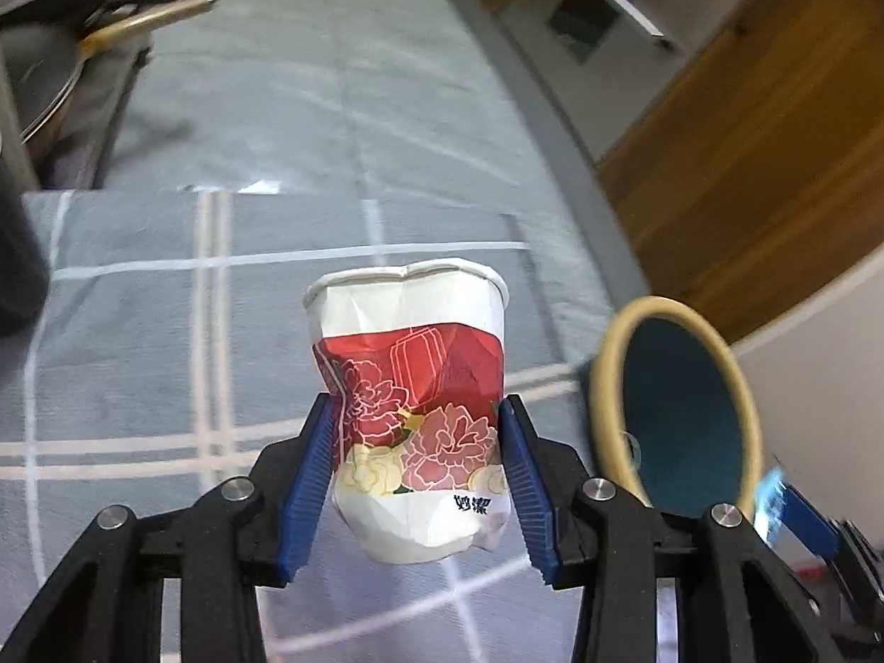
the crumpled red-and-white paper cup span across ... 4.3 centimeters.
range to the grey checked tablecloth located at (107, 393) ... 20.6 centimeters.
